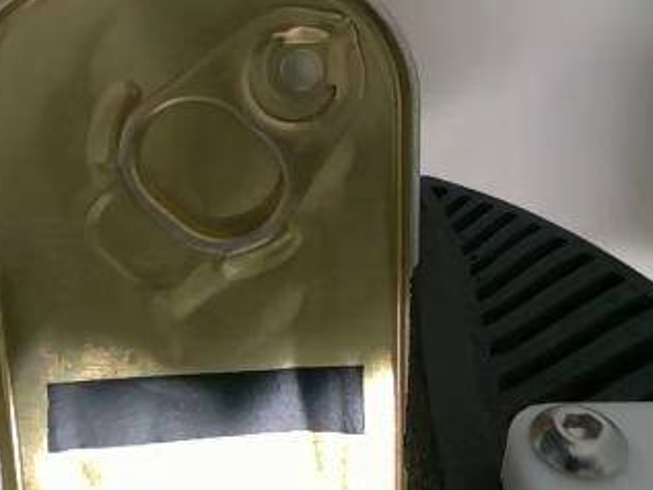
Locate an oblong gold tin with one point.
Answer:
(207,322)

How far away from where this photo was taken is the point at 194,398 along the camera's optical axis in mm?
102

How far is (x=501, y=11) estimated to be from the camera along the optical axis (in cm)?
16.6

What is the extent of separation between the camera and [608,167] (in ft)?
0.58

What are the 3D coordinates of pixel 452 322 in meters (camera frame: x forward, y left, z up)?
(0.090, -0.013, -0.008)

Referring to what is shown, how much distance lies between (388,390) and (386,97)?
0.120 ft

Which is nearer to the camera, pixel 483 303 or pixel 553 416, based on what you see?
pixel 553 416

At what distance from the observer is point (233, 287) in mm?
100

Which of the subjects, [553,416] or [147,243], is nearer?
[553,416]

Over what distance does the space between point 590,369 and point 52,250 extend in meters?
0.06

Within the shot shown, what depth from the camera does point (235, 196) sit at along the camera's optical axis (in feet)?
0.32

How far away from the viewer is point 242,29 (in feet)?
0.30

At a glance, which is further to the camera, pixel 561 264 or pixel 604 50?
pixel 604 50

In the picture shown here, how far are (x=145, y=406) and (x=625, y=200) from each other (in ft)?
0.39

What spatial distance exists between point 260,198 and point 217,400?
2.6cm

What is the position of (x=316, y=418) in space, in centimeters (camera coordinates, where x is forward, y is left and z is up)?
(10.5, 0.1, -2.2)

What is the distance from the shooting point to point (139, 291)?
9.8cm

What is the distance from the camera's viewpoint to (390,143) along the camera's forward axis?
98mm
